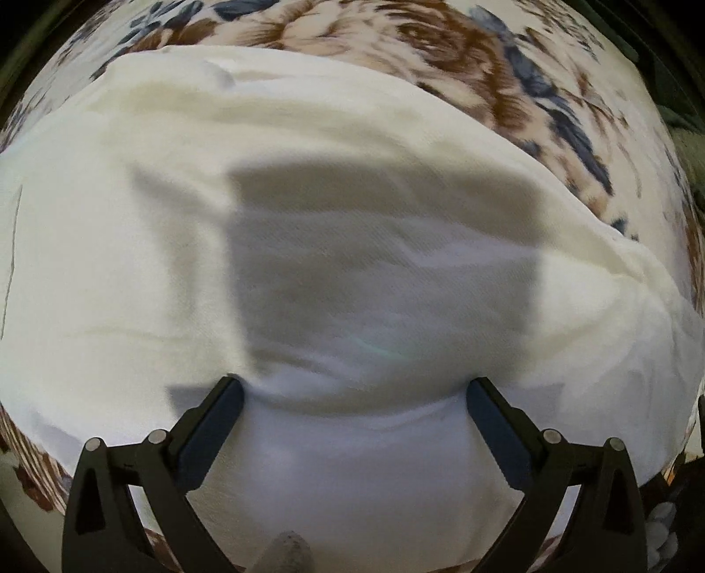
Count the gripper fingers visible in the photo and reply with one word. Two
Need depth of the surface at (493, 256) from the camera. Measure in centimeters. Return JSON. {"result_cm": 9.2}
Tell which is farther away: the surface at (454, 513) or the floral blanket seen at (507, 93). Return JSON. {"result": "surface at (454, 513)"}
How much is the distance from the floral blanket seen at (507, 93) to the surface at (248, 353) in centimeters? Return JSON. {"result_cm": 16.3}
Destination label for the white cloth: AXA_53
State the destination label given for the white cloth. The destination label for the white cloth is AXA_53.
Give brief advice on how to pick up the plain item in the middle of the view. Pinch a fold and lift gently
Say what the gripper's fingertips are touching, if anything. White fabric
